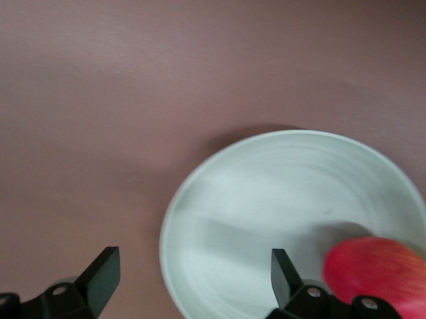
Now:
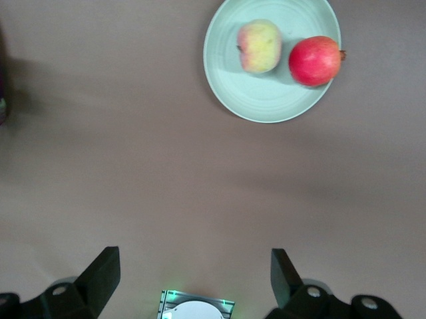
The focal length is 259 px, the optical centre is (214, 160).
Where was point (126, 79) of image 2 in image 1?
[30, 247]
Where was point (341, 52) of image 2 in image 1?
out of view
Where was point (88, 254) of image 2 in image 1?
out of view
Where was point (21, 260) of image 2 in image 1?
out of view
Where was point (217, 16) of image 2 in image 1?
[189, 182]
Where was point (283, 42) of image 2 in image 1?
[312, 226]
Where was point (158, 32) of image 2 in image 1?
[89, 183]
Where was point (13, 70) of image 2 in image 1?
out of view
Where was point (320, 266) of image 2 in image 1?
out of view
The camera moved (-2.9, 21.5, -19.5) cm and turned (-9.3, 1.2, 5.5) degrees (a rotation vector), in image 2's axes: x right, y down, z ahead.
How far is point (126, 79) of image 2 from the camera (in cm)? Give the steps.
In image 1: (30, 247)
Lens distortion: small
With the camera's turn undone = (30, 247) rotated by (9.3, -1.2, -5.5) degrees = (37, 220)
Shift in y = 220 − 79 = 141 px
Pixels from centre = 220 − 160 = 60 px
Depth = (focal length × move down − pixels from centre × move ahead) ÷ shift = (259 × 21.5 − 60 × (-19.5)) ÷ 141 = (5568.5 − (-1170)) ÷ 141 = 6738.5 ÷ 141 = 47.8 cm
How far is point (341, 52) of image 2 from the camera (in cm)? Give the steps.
In image 1: out of view, so can't triangulate
Depth ≈ 40.3 cm
